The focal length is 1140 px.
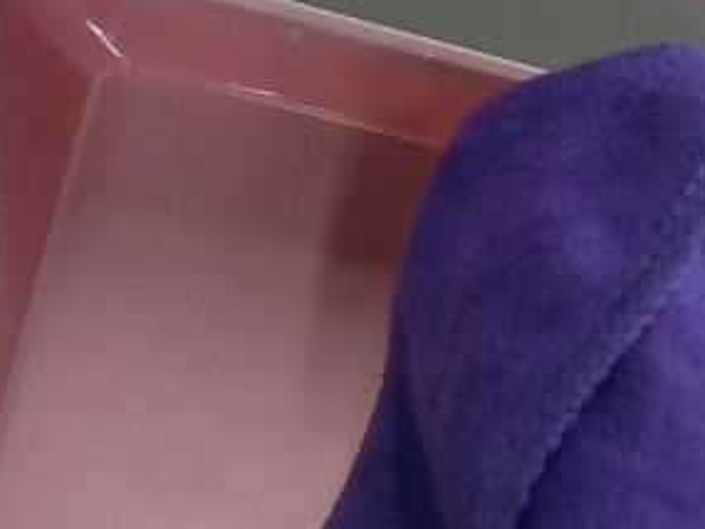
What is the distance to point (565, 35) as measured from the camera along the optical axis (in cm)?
35.1

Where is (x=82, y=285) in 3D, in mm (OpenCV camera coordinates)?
(-76, 5, 343)

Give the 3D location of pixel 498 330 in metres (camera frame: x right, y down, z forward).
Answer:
(0.024, 0.011, 0.188)

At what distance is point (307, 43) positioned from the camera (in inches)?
10.25

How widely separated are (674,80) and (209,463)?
19.7 centimetres

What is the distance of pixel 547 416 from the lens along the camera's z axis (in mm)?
176

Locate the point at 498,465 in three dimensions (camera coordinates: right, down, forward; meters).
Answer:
(0.022, 0.031, 0.177)

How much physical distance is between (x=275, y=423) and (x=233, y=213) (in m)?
0.063

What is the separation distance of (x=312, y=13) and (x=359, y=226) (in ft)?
0.370

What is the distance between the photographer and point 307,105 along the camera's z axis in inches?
13.34

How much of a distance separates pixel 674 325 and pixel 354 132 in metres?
0.178

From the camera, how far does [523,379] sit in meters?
0.180

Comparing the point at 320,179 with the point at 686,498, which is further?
the point at 320,179

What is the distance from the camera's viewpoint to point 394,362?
0.711 ft

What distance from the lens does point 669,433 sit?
0.569 feet

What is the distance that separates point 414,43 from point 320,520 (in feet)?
0.534

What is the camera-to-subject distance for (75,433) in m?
0.344

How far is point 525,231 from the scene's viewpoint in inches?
7.64
